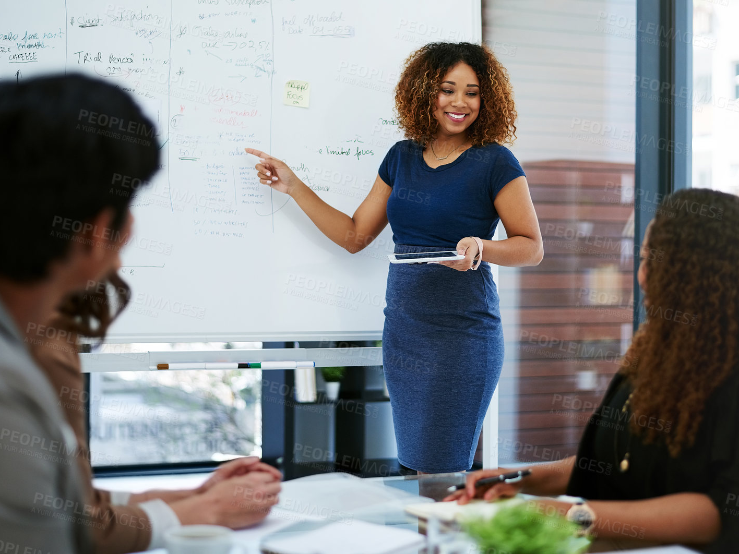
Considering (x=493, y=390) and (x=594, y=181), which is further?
(x=594, y=181)

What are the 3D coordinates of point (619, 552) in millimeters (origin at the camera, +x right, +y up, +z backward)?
(322, -354, -926)

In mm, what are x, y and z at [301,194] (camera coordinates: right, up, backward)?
(-213, 258, -2285)

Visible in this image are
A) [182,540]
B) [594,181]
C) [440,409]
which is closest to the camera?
[182,540]

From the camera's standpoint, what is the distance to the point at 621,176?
252 centimetres

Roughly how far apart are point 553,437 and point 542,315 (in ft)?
1.60

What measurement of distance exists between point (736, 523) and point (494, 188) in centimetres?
119

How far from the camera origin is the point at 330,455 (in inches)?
121

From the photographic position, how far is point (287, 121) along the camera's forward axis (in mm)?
2338

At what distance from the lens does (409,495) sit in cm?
117

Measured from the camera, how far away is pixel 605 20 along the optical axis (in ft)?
8.42

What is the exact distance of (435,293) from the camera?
2061 millimetres

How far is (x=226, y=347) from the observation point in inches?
92.2

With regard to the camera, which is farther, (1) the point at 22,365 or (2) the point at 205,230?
(2) the point at 205,230

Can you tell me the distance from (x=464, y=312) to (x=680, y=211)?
93 cm

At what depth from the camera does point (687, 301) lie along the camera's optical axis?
115 cm

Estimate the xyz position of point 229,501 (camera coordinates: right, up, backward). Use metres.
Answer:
(-0.19, -0.31, -1.02)

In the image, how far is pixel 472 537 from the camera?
791 mm

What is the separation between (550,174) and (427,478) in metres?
1.83

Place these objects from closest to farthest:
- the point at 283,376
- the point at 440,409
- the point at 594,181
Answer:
the point at 440,409
the point at 594,181
the point at 283,376

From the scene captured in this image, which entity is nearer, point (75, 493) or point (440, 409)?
point (75, 493)

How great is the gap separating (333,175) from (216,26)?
58 cm

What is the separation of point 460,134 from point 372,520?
4.48 ft
